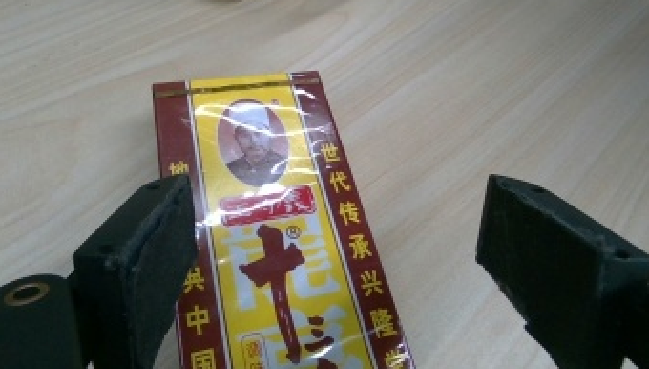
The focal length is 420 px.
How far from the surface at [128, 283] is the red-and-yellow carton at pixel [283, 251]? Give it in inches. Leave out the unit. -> 2.4
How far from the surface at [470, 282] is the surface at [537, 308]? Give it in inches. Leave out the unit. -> 3.0
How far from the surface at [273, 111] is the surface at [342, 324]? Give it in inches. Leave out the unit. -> 2.8
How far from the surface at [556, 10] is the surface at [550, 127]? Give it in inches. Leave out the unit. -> 3.5
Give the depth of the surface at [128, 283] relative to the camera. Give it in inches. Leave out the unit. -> 2.4
